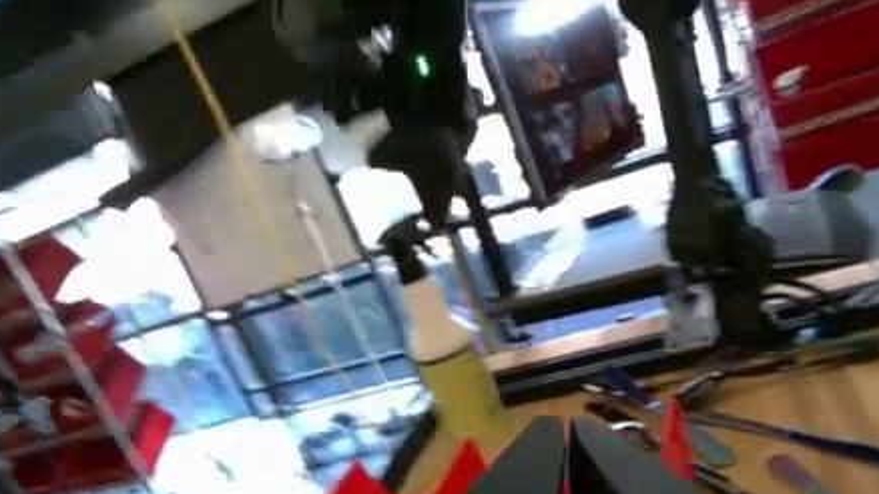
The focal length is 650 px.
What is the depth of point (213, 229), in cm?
372.9
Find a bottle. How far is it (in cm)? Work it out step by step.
Location: (456, 378)
Endpoints: (393, 228), (484, 440)
Span in pixels = sqrt((484 - 393)^2 + (440 - 228)^2) = 231 px
Actual span: about 24.0 cm
Depth = focal length * actual span / span in pixels = 650 * 24.0 / 231 = 67.5 cm
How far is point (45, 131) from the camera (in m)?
3.643
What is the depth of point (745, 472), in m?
0.505
